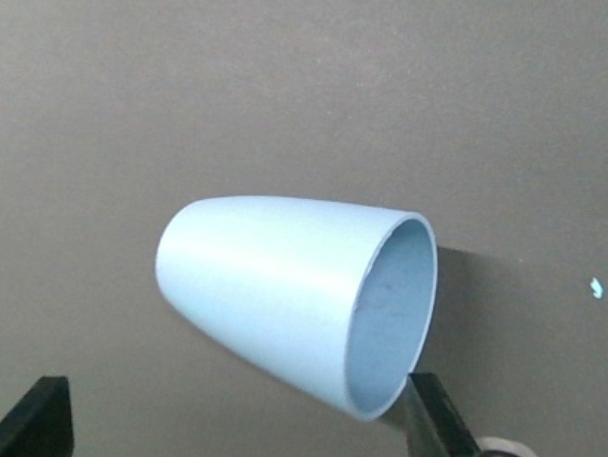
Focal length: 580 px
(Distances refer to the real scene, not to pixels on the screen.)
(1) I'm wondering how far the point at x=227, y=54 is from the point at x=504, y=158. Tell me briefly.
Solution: roughly 15.6 cm
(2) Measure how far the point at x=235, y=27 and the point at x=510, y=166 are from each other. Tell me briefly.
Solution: Roughly 16.3 cm in a straight line.
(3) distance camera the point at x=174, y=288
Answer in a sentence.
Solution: The point at x=174, y=288 sits about 24.9 cm away.
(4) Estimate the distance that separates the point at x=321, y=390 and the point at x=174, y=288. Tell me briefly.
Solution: Straight line: 8.2 cm.
